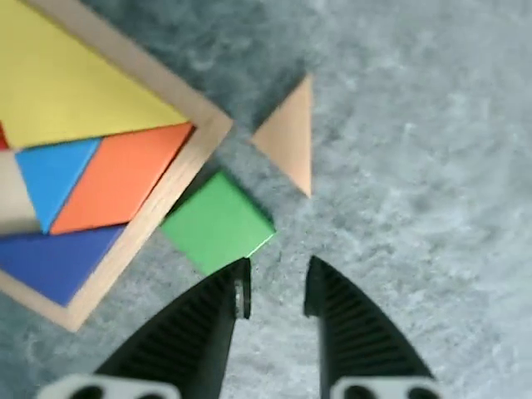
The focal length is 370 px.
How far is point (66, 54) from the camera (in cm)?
13.6
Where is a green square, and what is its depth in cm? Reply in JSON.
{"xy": [217, 223], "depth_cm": 15.6}
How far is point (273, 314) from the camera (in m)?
0.179
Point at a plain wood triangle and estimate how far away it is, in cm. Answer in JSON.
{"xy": [290, 134], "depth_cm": 14.7}
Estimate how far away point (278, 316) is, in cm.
17.9
